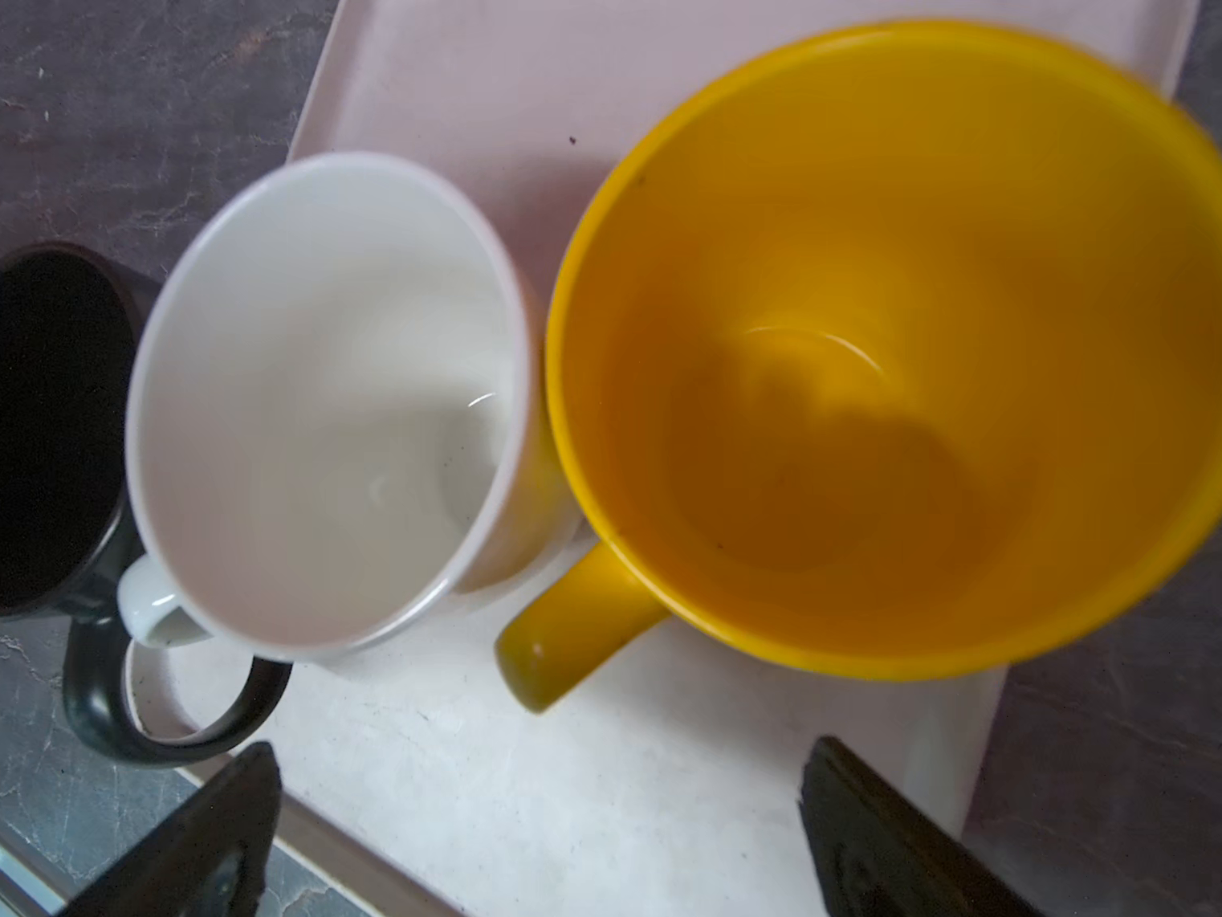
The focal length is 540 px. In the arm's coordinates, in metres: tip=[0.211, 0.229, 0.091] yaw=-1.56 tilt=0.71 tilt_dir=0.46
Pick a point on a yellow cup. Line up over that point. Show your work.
Yellow cup: at (797, 393)
Where the gripper would land: (617, 683)
Error right in the picture ≈ 0.054 m
Error up in the picture ≈ 0.074 m
Picture right, in the arm's axes = (cos(yaw), sin(yaw)) = (cos(-1.56), sin(-1.56)) = (0.011, -1.000)
Picture up, in the arm's axes = (-sin(yaw), cos(yaw)) = (1.000, 0.011)
Move = error right * picture right + error up * picture up = 0.054 * (0.011, -1.000) + 0.074 * (1.000, 0.011) = (0.075, -0.053) m
Target = tip + move = (0.211, 0.229) + (0.075, -0.053) = (0.286, 0.176) m
Length of the move = sqrt(0.075^2 + (-0.053)^2) = 0.092 m
Lined up to begin with (within 0.02 m)? 0.092 >= 0.02, so no
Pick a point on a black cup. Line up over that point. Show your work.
Black cup: at (22, 527)
Where the gripper would land: (617, 683)
Error right in the picture ≈ -0.142 m
Error up in the picture ≈ 0.044 m
Picture right, in the arm's axes = (cos(yaw), sin(yaw)) = (cos(-1.56), sin(-1.56)) = (0.011, -1.000)
Picture up, in the arm's axes = (-sin(yaw), cos(yaw)) = (1.000, 0.011)
Move = error right * picture right + error up * picture up = -0.142 * (0.011, -1.000) + 0.044 * (1.000, 0.011) = (0.042, 0.142) m
Target = tip + move = (0.211, 0.229) + (0.042, 0.142) = (0.253, 0.371) m
Length of the move = sqrt(0.042^2 + 0.142^2) = 0.148 m
Lined up to begin with (within 0.02 m)? 0.148 >= 0.02, so no
